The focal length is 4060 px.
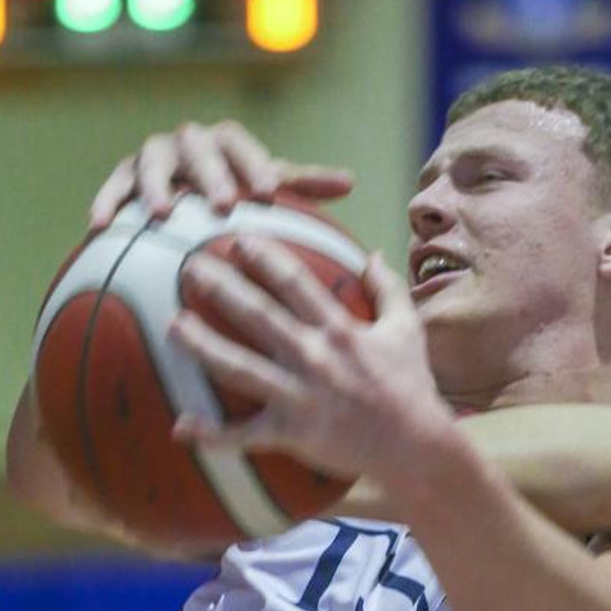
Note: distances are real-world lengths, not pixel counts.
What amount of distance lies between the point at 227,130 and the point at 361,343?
860 millimetres

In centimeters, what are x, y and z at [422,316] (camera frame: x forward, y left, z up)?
(454, -13, -1)

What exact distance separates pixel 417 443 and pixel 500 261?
4.79ft

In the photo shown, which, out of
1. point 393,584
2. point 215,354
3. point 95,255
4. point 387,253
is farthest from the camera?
point 387,253

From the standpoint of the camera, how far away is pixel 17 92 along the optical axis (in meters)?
11.9

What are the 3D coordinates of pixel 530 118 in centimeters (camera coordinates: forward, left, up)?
(483, -27, 22)

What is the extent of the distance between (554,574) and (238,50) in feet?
25.5

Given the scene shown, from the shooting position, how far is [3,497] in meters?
11.2

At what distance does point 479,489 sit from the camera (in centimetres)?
327

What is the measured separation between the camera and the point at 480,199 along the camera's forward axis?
4.65 meters

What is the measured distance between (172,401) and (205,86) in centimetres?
844

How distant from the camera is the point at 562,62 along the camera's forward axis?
10423mm

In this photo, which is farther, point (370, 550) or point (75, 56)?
point (75, 56)

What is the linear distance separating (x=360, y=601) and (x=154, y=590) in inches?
108

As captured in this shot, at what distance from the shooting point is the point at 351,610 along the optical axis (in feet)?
14.5

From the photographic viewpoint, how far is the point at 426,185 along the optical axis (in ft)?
15.9

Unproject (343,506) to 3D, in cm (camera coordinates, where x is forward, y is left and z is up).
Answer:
(401, -4, -20)

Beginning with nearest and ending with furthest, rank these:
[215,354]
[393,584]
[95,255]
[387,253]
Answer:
[215,354], [95,255], [393,584], [387,253]

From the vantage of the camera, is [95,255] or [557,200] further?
[557,200]

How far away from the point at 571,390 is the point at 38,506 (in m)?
0.65

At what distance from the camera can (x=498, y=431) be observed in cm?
418

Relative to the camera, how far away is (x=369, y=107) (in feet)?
37.3

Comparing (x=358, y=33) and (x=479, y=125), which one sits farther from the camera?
(x=358, y=33)
